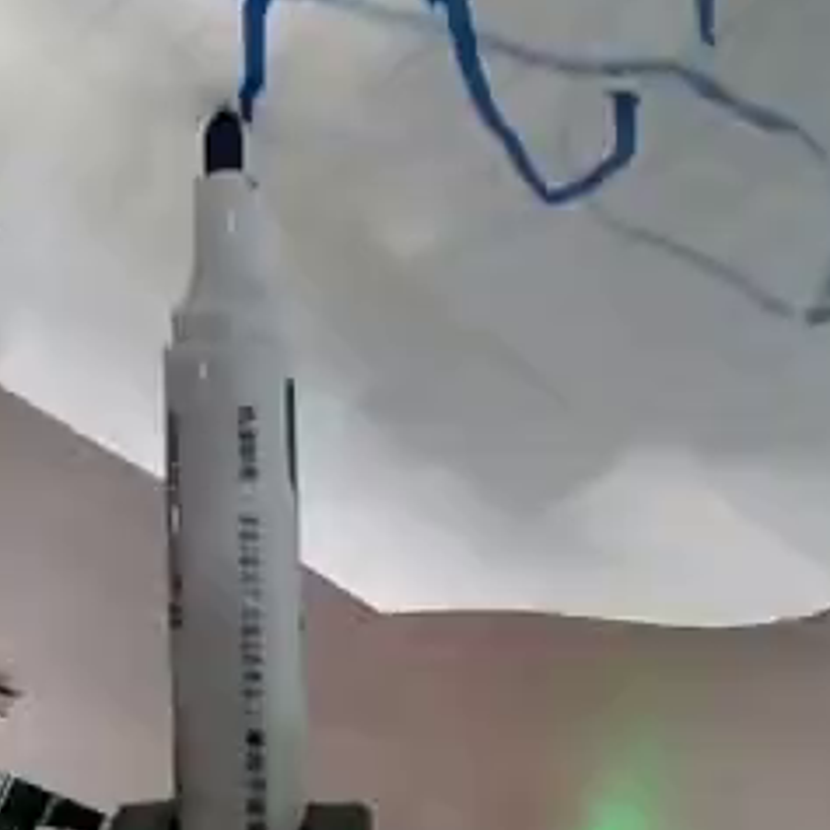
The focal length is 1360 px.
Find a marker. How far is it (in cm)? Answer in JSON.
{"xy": [232, 450], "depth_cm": 14.1}
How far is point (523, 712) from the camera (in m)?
0.39
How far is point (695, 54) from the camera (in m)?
0.12
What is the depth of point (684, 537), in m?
0.21
